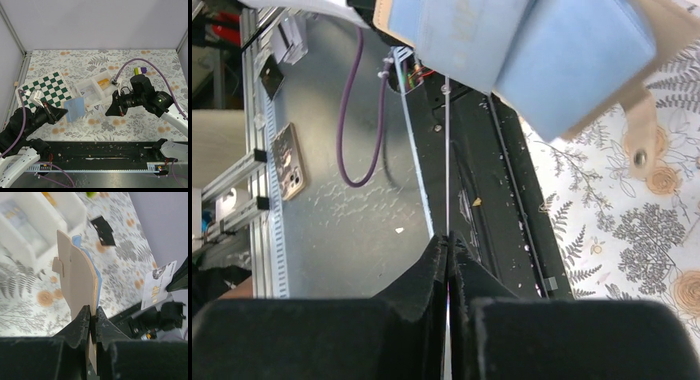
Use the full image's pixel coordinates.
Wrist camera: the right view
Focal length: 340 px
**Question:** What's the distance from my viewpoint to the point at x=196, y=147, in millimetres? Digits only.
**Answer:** 1216

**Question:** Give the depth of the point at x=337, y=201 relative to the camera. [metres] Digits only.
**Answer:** 0.578

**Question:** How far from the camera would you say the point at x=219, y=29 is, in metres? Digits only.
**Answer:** 1.812

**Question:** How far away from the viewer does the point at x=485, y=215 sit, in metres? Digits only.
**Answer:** 0.420

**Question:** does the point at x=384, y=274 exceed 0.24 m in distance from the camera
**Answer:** Yes.

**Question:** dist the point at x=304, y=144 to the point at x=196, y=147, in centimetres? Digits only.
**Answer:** 83.2

